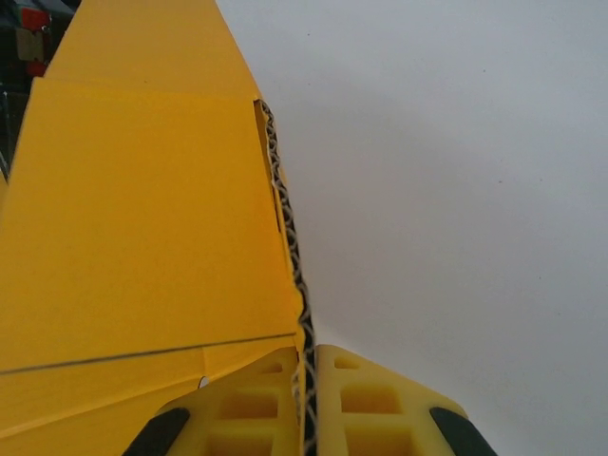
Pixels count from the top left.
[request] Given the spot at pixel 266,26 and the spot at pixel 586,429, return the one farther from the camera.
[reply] the spot at pixel 266,26
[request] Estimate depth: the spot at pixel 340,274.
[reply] approximately 25.1 centimetres
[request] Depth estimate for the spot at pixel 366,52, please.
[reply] approximately 34.2 centimetres
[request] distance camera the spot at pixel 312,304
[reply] approximately 24.4 centimetres
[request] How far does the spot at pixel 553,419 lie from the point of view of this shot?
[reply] approximately 20.1 centimetres
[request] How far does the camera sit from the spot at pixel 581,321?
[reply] approximately 22.1 centimetres
